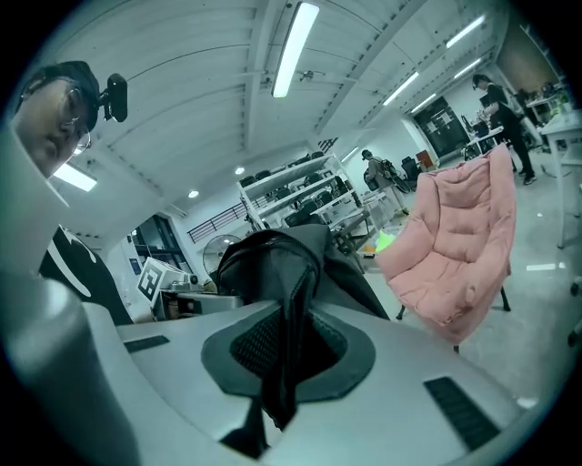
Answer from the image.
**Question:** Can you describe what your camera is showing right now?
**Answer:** A fisheye view of a workshop-like room with a padded pink chair, a dark fabric item in front of me, shelves, and a few people around.

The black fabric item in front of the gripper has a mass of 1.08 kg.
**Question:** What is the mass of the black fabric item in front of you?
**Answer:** 1.08 kg

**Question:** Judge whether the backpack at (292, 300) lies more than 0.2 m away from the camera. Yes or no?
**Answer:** no

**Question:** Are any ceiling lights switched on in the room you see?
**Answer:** Yes, several ceiling lights are on.

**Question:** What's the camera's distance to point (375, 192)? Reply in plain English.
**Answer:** Roughly 2.76 m from the viewpoint.

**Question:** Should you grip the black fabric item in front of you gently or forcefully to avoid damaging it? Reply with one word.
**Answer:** Gently

